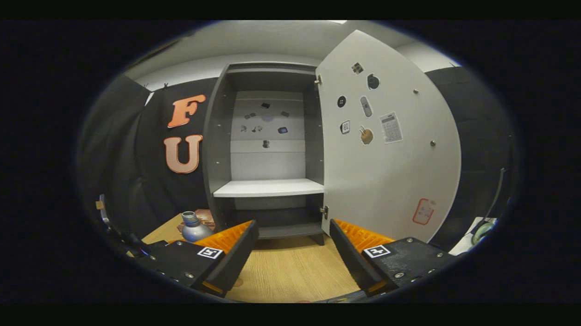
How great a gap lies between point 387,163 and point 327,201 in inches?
11.53

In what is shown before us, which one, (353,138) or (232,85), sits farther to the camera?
(232,85)

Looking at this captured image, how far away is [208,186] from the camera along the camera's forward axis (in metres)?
0.390

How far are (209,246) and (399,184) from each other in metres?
0.261

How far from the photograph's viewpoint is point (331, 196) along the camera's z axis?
43.8cm

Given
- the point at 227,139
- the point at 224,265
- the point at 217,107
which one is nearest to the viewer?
the point at 224,265

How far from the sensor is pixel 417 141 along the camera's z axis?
14.8 cm

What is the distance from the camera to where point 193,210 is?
79.4 centimetres

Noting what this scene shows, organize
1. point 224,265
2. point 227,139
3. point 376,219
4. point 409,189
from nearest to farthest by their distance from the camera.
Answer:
point 224,265 < point 409,189 < point 376,219 < point 227,139

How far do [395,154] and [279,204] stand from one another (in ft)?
2.239

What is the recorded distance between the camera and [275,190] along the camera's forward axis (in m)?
0.464

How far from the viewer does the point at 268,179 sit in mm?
733

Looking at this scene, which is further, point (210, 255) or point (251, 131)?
point (251, 131)

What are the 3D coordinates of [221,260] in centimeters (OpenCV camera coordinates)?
(-4.4, 6.9, 6.5)

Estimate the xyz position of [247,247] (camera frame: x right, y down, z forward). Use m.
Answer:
(-0.038, 0.083, 0.104)

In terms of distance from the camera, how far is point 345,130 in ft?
1.118

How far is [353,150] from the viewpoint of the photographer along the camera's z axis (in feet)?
1.038

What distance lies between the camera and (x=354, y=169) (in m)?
0.316

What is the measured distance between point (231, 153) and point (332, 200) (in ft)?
1.746

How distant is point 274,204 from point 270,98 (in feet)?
2.204

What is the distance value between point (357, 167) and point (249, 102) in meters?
0.687

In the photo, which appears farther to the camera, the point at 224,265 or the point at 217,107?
the point at 217,107

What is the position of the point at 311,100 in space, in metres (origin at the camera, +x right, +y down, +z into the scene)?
(0.096, -0.333, 0.629)
